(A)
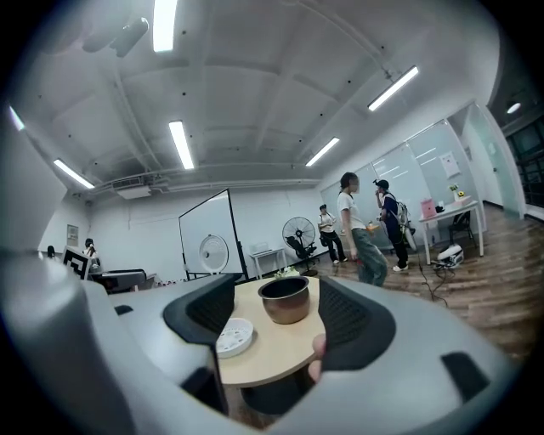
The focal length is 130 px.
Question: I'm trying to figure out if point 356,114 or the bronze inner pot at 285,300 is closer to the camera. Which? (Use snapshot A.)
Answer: bronze inner pot at 285,300

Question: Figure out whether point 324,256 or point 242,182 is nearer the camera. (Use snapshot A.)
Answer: point 242,182

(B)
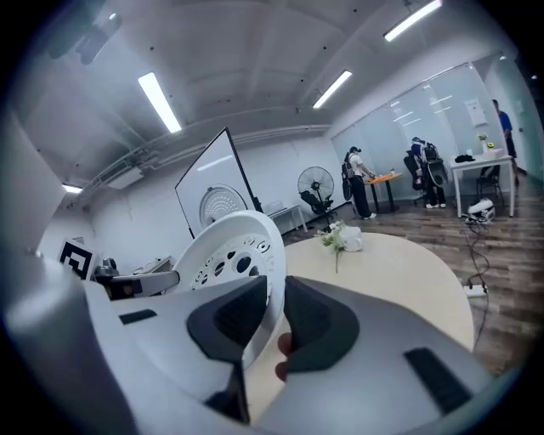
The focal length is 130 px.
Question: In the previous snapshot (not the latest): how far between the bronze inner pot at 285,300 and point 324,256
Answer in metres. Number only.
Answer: 4.18

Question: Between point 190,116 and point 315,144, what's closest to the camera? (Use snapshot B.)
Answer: point 190,116

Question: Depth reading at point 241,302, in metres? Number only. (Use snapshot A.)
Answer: 0.71

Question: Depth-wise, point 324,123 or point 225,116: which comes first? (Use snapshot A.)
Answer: point 225,116

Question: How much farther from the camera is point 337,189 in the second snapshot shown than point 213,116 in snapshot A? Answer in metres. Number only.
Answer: 1.80

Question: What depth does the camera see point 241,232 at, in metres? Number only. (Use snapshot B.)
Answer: 0.20

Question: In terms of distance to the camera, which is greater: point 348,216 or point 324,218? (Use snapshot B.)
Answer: point 324,218

